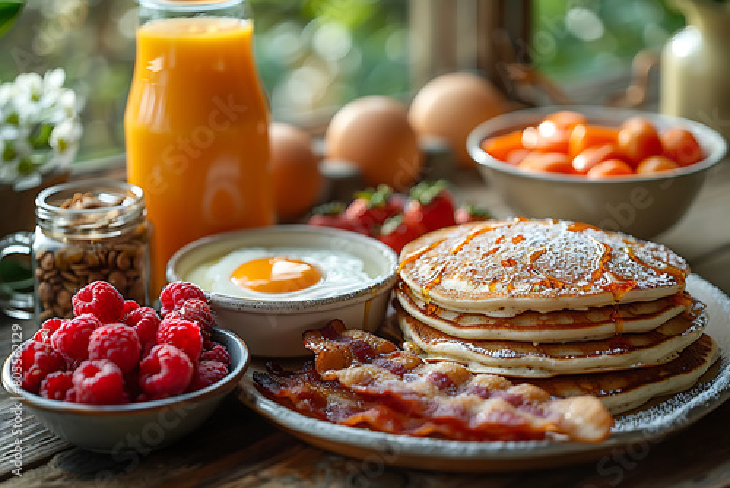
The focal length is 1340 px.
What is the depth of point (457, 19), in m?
0.95
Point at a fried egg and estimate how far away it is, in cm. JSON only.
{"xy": [282, 273], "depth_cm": 60.3}
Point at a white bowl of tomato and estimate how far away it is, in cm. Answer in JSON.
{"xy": [596, 165], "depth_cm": 70.5}
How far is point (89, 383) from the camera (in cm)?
49.7
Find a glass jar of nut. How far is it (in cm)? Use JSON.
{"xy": [89, 243], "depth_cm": 59.6}
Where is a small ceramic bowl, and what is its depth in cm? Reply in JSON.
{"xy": [294, 313], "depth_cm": 57.2}
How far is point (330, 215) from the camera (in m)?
0.72
